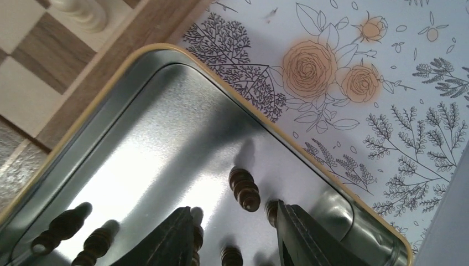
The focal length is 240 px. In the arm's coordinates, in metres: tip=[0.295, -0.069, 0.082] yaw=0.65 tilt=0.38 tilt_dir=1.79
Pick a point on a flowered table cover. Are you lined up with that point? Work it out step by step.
Flowered table cover: pixel (349, 68)
Where the gripper would land: (225, 176)
Error right in the image ≈ 0.091 m
Error up in the image ≈ 0.073 m
Image right, in the arm's axes = (cos(yaw), sin(yaw)) = (cos(0.65), sin(0.65)) = (0.796, 0.605)
Image up, in the arm's axes = (-sin(yaw), cos(yaw)) = (-0.605, 0.796)
Move = error right × image right + error up × image up = 0.091 × (0.796, 0.605) + 0.073 × (-0.605, 0.796) = (0.028, 0.113) m
Target = tip + move = (0.295, -0.069) + (0.028, 0.113) = (0.323, 0.044) m
Length of the move = √(0.028² + 0.113²) = 0.116 m
Lined up (within 0.02 m)? 0.116 ≥ 0.02, so no
